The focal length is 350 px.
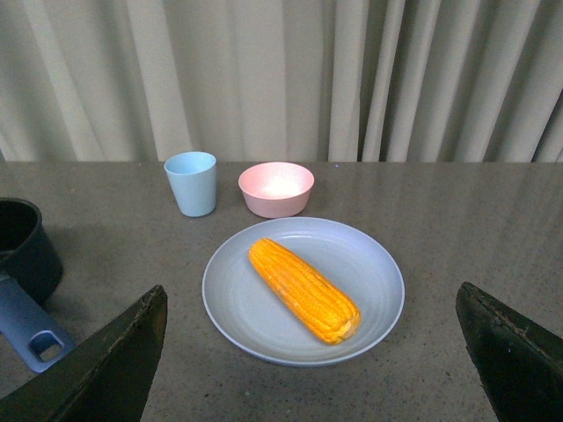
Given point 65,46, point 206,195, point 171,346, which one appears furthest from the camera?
point 65,46

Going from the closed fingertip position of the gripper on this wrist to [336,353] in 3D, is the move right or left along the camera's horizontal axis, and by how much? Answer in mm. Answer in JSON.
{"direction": "right", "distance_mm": 44}

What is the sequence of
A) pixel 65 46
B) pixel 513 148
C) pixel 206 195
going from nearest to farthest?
pixel 206 195 → pixel 65 46 → pixel 513 148

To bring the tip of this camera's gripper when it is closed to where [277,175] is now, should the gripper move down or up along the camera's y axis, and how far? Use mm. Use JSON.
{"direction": "up", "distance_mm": 90}

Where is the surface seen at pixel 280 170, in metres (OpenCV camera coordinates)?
(-0.003, -0.076, 0.592)

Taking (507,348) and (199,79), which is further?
(199,79)

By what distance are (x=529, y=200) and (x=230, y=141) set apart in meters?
0.550

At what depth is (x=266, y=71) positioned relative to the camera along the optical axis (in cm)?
60.0

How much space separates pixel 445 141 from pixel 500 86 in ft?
0.441

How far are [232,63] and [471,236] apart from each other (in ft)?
1.574

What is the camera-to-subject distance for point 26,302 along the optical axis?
28.7cm

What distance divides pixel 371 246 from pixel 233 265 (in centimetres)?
17.2

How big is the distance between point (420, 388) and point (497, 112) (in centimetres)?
53.8

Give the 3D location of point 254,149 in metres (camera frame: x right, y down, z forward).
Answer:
(-0.054, -0.131, 0.703)

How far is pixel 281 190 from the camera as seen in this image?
0.595 meters

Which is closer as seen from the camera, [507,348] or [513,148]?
[507,348]

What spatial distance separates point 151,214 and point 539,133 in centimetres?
71.4

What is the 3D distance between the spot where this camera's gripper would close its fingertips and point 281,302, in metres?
0.299

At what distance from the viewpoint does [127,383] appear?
0.078 meters

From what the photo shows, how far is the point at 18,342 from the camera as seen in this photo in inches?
10.11

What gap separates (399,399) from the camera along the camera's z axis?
305 millimetres

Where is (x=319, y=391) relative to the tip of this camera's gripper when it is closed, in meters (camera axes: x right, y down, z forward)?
(0.026, 0.136, 0.212)

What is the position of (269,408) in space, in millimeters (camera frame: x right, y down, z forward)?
(-10, 167, 301)

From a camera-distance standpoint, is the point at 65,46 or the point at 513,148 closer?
the point at 65,46

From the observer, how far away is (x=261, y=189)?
0.589 meters

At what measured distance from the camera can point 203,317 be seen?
0.381 m

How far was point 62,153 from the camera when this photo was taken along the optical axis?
2.461ft
